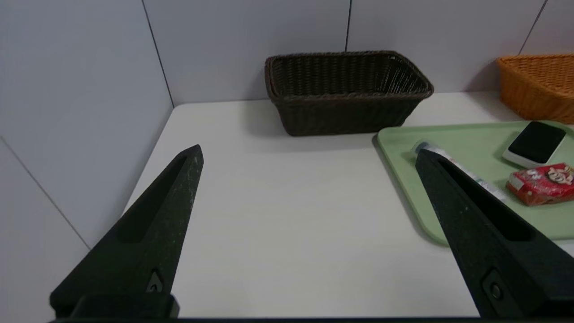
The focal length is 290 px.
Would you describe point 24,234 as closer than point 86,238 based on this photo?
Yes

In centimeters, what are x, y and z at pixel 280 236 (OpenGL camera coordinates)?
(-0.8, -9.9, -39.2)

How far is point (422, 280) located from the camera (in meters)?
0.340

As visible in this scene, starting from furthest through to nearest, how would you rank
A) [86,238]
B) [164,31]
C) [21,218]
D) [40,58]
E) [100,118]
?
[164,31] > [100,118] > [86,238] > [40,58] > [21,218]

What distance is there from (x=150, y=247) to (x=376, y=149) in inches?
19.96

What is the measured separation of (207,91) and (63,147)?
384mm

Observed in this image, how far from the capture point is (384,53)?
62.2 cm

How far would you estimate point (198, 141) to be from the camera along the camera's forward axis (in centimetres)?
56.8

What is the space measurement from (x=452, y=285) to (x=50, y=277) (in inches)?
17.49

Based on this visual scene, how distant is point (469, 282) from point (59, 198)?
388 millimetres

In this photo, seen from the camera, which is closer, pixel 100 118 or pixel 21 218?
pixel 21 218

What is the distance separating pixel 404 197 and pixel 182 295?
1.105 feet

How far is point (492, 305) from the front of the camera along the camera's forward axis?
7.8 centimetres

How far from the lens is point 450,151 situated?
52.1 cm

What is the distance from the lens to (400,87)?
59.9 centimetres

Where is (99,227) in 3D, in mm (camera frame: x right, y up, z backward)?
(-255, -87, -390)

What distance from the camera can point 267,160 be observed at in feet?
1.695

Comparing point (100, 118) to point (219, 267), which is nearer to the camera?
point (219, 267)

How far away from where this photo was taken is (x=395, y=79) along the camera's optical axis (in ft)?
2.032

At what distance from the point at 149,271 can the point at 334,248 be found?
0.329 m

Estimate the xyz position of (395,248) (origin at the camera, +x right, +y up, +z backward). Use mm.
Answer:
(141, -110, -373)

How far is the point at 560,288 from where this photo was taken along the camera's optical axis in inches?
2.47

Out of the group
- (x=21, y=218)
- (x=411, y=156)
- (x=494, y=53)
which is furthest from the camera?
(x=494, y=53)
